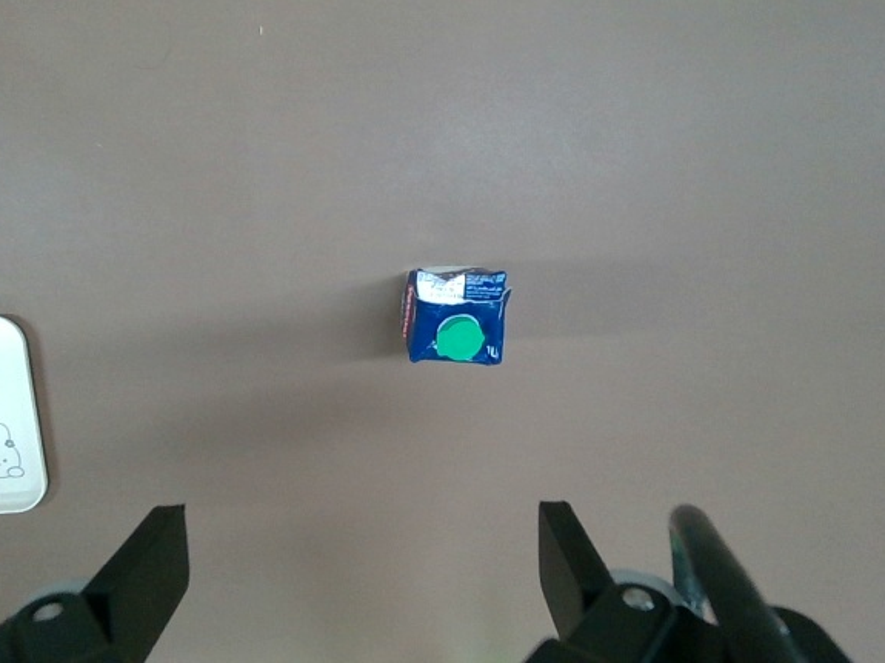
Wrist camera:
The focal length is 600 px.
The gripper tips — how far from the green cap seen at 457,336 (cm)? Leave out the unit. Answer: 27
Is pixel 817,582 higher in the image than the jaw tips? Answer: no
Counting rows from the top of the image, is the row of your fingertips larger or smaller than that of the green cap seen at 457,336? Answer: larger
